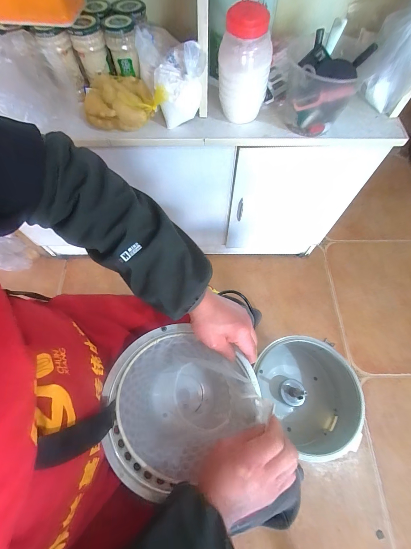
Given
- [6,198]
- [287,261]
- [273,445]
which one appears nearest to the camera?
[6,198]

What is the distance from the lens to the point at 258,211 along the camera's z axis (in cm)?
83.9

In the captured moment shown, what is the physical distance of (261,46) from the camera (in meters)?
0.47

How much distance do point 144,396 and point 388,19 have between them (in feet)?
2.98

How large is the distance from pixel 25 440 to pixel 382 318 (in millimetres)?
1252

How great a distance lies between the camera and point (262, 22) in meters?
0.44

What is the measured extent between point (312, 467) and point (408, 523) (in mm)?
336

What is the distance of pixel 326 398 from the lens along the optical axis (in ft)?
2.18

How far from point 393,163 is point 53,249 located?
5.683 feet

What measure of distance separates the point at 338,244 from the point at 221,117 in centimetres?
89.4

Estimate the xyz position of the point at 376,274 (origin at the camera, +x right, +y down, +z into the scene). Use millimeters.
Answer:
(801, 1, 1165)

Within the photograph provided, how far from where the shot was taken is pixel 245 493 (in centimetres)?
27.8

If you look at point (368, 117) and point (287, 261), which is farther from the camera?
point (287, 261)

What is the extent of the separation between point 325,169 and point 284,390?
0.60 m

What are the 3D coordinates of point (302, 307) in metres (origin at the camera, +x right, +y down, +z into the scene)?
(0.419, 0.140, 1.072)

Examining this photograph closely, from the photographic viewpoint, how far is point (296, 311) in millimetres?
1068

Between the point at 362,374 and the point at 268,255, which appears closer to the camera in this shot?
the point at 362,374

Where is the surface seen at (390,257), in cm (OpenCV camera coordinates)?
(88.4, -7.9, 119.2)

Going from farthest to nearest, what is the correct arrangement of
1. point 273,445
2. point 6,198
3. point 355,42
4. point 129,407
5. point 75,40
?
point 355,42, point 75,40, point 129,407, point 273,445, point 6,198

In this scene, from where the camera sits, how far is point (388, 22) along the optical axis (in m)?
0.53

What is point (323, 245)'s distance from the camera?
1.20 m

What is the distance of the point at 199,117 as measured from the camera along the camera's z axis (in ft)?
2.00

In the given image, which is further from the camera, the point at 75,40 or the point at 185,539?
the point at 75,40
